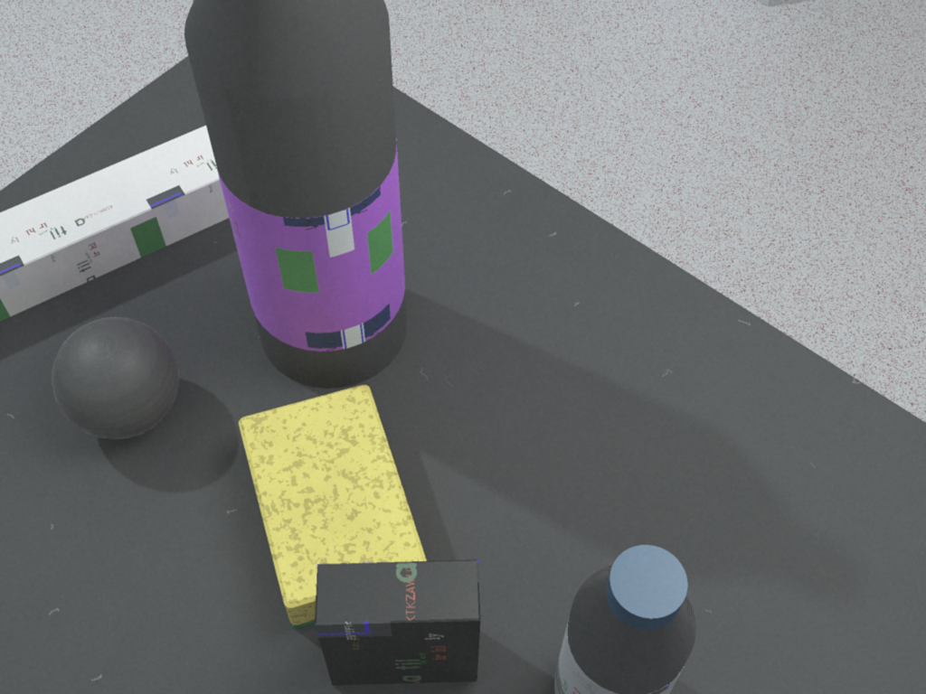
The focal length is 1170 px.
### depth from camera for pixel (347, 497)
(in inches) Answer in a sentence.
The scene depth at pixel (347, 497) is 23.6 inches.

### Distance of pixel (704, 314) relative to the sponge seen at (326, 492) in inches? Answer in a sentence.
Taking depth into account, the sponge seen at (326, 492) and pixel (704, 314) are 10.1 inches apart.

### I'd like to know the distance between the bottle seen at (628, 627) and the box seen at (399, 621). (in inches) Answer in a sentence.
Measured point to point, the bottle seen at (628, 627) and the box seen at (399, 621) are 4.1 inches apart.

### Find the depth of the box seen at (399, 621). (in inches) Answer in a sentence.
From the viewpoint of this photo, the box seen at (399, 621) is 20.0 inches away.

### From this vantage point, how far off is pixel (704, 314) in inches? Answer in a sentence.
The estimated depth of pixel (704, 314) from the camera is 27.7 inches.

